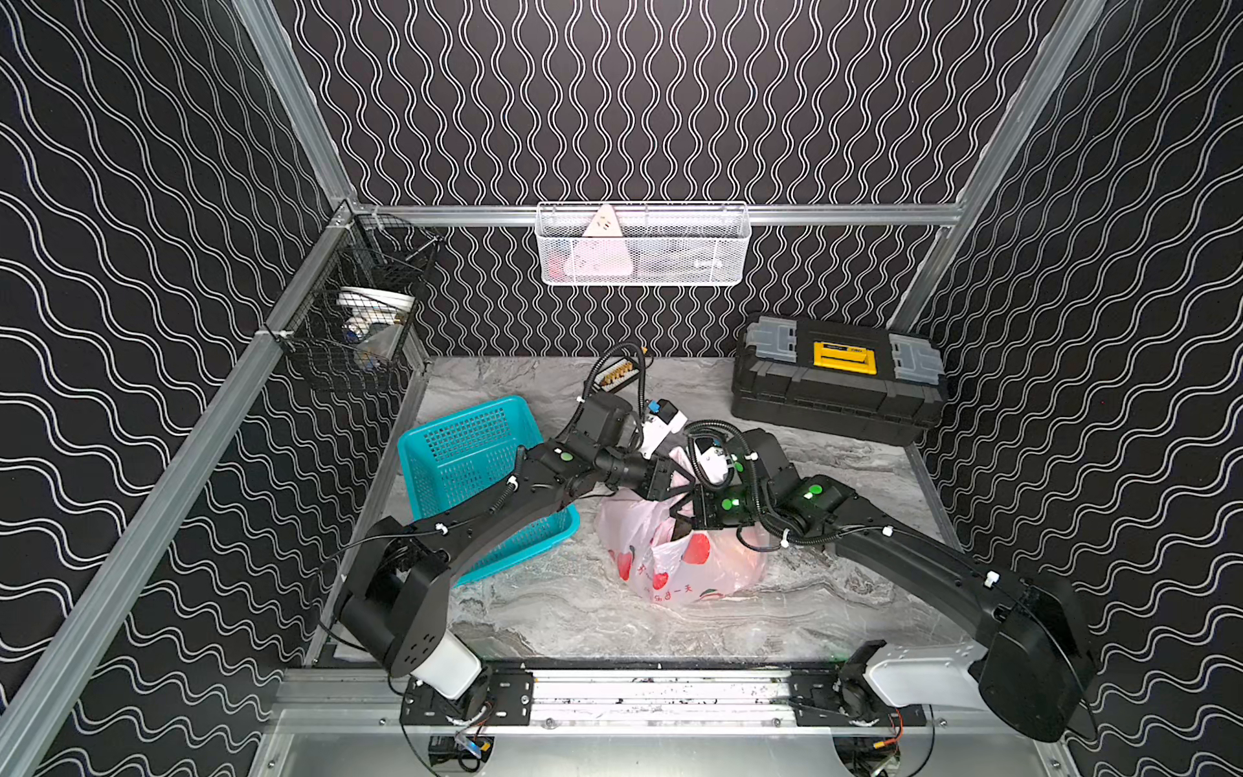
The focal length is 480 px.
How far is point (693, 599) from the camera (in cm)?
80.3
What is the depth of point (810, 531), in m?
0.58
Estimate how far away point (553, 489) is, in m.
0.57
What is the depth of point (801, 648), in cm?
81.3
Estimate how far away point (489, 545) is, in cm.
51.6
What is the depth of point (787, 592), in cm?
87.1
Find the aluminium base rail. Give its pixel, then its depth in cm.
(601, 700), 76.9 cm
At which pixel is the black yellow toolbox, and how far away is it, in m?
(898, 377), 0.955 m
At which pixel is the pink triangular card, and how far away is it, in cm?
(587, 257), 88.9 cm
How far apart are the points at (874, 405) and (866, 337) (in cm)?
16.1
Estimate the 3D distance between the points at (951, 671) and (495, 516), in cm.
51.4
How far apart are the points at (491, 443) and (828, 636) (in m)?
0.75
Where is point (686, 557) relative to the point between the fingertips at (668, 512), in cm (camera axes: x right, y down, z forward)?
3.0, 7.4, 0.0
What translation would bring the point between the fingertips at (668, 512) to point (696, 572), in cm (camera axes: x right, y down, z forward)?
4.6, 9.7, -0.2
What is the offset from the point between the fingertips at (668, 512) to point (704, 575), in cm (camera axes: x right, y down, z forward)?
5.6, 9.8, -1.8
